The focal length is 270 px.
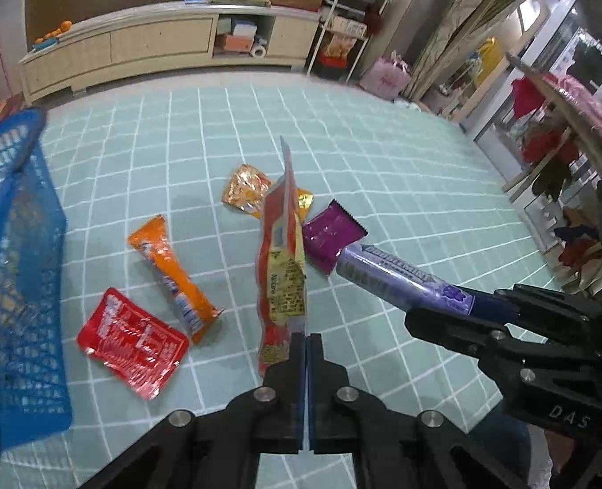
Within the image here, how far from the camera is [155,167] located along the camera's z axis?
0.764 feet

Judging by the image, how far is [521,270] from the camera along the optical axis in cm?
32.5

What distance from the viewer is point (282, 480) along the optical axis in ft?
0.403

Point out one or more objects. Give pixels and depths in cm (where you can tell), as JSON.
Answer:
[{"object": "red packet", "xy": [133, 341], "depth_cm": 14.4}, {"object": "orange wrapper", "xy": [176, 277], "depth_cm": 16.3}, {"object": "blue basket", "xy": [3, 259]}]

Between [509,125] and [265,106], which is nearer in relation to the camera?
[265,106]

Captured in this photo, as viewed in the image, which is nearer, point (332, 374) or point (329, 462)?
point (332, 374)

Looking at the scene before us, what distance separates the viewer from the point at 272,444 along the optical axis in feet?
0.187

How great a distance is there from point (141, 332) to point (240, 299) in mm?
75

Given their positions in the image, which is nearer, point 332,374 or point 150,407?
point 332,374

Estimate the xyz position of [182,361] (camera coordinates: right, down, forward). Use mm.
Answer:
(-77, 74, 152)

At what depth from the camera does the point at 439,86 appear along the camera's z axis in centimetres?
163.7

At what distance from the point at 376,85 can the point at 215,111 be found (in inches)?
59.62

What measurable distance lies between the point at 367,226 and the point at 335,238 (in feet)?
0.148

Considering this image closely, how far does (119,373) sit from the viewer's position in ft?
0.425

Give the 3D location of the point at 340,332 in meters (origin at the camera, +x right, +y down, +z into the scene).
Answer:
(0.029, 0.066, 0.194)

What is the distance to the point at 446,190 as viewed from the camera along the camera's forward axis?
0.342m

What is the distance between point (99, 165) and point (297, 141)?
22.5 cm

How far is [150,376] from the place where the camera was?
0.448 feet
